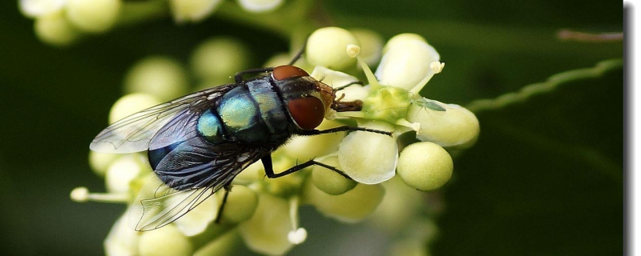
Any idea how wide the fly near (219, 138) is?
0.6 centimeters
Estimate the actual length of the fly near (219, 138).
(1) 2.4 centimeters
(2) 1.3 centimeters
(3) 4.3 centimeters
(2)
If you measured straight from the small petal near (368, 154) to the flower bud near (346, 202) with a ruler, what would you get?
0.4 centimeters
